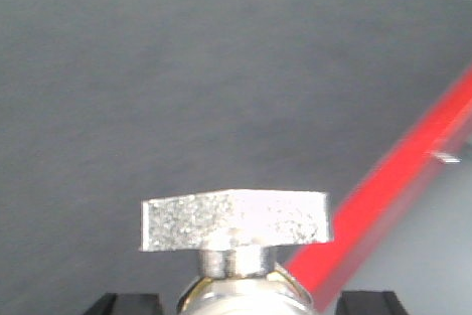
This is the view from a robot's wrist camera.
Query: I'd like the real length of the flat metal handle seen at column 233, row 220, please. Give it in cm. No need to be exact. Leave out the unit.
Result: 4
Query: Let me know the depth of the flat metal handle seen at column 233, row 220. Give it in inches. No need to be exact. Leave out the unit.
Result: 4
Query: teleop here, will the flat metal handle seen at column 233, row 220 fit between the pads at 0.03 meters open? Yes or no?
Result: Yes.
